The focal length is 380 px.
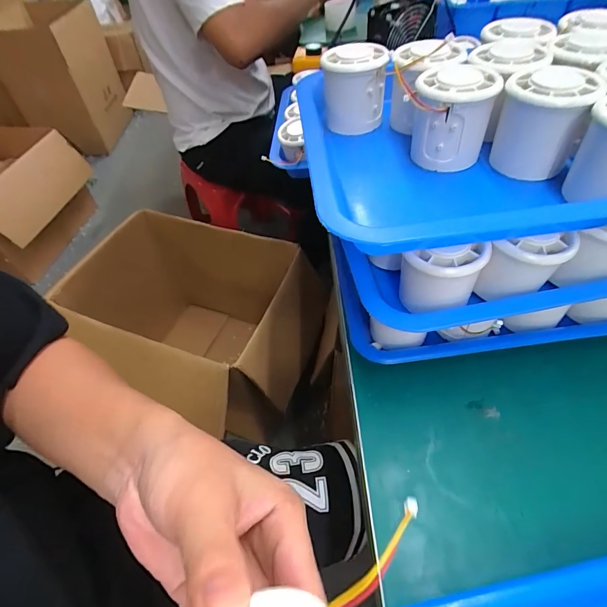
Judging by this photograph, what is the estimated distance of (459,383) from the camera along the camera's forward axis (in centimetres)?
31.2

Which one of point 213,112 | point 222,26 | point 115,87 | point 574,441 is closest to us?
point 574,441

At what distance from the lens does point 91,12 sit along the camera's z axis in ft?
5.765

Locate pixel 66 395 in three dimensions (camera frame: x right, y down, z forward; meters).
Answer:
(-0.174, 0.068, 0.276)

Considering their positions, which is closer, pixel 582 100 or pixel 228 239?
pixel 582 100

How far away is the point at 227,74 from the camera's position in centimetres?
80.8

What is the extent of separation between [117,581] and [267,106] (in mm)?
1083

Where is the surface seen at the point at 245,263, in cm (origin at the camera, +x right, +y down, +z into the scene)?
(-15.9, -11.0, 103.5)

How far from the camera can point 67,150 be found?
1497mm

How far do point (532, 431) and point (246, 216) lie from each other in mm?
1472

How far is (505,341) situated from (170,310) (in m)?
1.203

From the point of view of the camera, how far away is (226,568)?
13.3 cm

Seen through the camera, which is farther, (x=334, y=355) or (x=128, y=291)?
(x=128, y=291)

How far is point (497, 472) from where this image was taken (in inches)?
10.62

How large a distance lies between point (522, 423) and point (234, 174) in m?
0.912

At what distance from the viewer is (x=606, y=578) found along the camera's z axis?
0.205 metres

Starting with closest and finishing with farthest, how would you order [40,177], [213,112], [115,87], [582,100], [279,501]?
[279,501]
[582,100]
[213,112]
[40,177]
[115,87]

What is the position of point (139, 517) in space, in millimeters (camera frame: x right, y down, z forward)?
(-85, 111, 195)

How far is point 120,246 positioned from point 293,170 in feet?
2.756

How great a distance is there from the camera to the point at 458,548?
241mm

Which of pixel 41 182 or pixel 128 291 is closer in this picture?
pixel 128 291

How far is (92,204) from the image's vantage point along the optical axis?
164.2cm

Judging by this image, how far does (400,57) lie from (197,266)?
0.913 m
